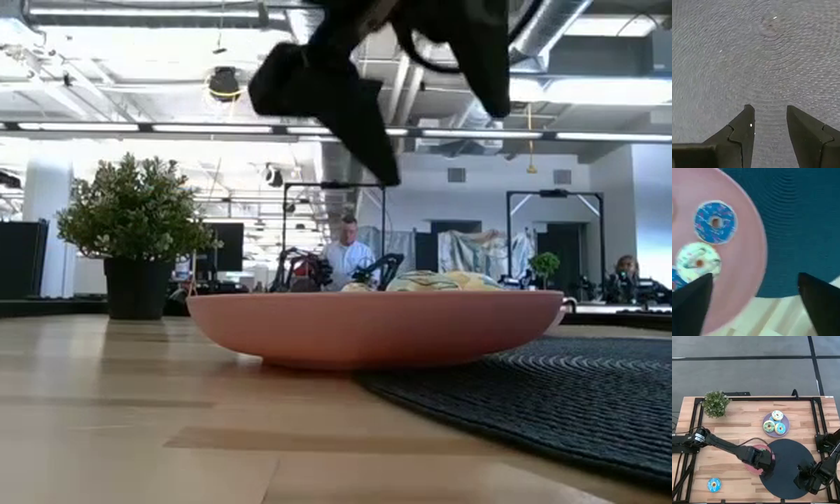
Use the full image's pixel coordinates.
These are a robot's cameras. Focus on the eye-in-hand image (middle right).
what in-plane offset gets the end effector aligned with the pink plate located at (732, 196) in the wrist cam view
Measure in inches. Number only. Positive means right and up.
[-0.9, 2.3]

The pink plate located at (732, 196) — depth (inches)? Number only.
6.5

